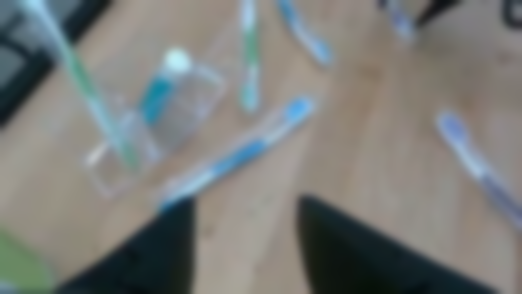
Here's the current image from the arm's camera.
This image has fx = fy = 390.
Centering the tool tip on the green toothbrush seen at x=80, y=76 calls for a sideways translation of 12cm left.
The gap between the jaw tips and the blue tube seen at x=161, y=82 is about 24cm.
